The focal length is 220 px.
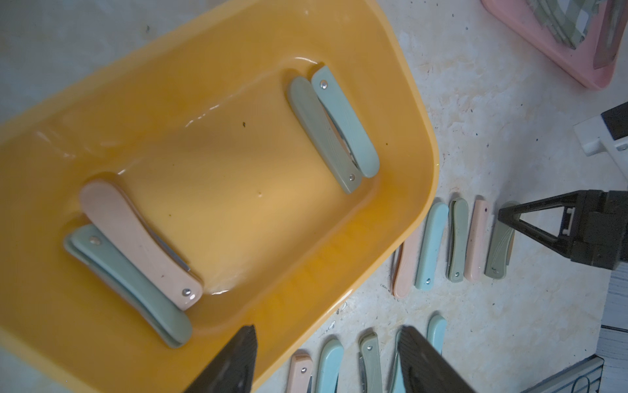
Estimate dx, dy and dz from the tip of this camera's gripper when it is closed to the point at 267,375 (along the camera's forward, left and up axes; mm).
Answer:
(42, 33, -50)

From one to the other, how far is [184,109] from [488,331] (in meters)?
0.457

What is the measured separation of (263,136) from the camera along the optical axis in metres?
0.178

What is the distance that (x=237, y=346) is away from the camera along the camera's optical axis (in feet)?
0.254

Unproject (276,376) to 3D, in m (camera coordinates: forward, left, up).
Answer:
(0.206, 0.040, -0.151)

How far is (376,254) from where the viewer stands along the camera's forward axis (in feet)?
0.533

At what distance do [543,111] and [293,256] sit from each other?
16.15 inches

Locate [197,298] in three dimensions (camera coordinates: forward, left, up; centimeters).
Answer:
(16.7, 9.3, -6.7)

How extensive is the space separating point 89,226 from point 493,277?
44.6cm

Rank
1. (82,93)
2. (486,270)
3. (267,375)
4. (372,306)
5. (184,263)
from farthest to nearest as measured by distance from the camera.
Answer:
(486,270) → (372,306) → (184,263) → (267,375) → (82,93)

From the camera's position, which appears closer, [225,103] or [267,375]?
[267,375]

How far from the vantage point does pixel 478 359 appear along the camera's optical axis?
12.93 inches

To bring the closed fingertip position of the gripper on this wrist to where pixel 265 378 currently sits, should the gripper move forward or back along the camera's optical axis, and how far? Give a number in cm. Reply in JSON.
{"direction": "forward", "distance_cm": 4.2}

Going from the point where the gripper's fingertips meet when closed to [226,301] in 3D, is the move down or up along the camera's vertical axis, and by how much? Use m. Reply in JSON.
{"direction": "down", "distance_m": 0.024}

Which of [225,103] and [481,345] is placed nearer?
[225,103]

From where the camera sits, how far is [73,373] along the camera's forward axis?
0.328ft

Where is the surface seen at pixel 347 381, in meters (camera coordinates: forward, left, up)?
(0.240, -0.031, -0.181)

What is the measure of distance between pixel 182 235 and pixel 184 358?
80 millimetres

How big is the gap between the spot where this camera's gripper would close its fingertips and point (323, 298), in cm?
6.3

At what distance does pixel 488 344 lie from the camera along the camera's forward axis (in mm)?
333

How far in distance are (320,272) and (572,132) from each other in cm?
47.3

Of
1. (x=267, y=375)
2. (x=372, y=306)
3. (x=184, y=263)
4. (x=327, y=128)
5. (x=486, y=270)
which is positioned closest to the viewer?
(x=267, y=375)

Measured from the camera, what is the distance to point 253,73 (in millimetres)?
165

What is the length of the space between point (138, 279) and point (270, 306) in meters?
0.093

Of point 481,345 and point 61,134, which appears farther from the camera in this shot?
point 481,345

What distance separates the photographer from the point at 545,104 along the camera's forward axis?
0.320 metres

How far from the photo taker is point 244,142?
17.3 centimetres
